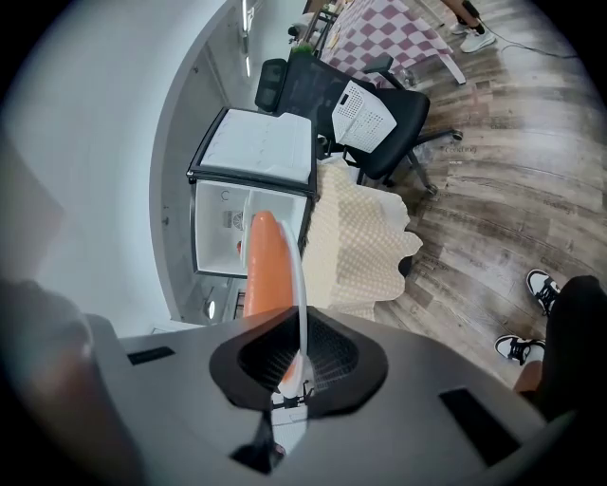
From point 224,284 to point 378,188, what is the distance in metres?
3.903

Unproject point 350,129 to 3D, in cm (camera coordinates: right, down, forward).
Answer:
(20.7, -49.6, 53.2)

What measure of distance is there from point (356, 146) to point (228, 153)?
58.8 centimetres

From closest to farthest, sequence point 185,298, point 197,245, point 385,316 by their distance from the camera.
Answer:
point 197,245 → point 385,316 → point 185,298

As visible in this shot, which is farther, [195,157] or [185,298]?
[185,298]

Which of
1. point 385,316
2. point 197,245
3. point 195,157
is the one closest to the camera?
point 195,157

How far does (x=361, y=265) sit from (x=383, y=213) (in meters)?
0.203

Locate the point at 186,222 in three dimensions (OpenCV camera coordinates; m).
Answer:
(-2.872, -0.430, 2.904)

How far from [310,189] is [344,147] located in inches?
19.90

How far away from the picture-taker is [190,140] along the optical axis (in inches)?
83.48

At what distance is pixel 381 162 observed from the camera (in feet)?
1.962

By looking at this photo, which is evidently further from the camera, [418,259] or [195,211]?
[418,259]

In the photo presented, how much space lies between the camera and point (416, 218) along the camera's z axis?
2.558ft

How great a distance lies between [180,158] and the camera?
2163mm

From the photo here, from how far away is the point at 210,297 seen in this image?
3187mm

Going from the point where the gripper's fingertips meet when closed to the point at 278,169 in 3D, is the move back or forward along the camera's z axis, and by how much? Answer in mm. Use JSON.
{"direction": "forward", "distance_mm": 315}

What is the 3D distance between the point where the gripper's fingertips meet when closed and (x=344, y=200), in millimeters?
364

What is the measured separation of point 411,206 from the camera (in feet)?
2.693

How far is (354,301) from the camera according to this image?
0.389m

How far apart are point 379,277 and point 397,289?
0.079 m

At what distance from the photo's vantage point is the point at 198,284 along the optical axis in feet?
10.917

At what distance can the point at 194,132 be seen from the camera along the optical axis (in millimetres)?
2107

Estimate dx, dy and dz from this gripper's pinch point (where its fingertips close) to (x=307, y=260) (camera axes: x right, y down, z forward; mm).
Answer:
(21, 28, 457)

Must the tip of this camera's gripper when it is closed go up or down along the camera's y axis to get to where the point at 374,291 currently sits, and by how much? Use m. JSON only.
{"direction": "down", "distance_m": 0.100}

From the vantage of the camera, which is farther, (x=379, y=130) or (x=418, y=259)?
(x=418, y=259)

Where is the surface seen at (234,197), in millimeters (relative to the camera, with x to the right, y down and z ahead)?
(-326, -198, 619)

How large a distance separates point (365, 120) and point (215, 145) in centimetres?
59.7
